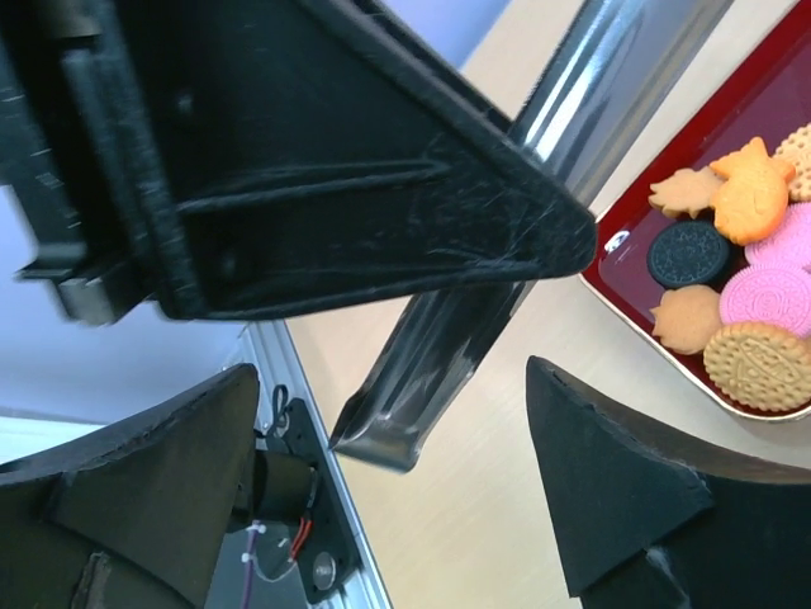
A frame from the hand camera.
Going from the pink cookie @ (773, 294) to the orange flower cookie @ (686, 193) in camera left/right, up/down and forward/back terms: 1.2 cm left, 6.2 cm up and 5.6 cm forward.
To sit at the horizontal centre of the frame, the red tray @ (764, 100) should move left.
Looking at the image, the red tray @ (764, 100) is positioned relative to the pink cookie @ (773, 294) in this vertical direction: up.
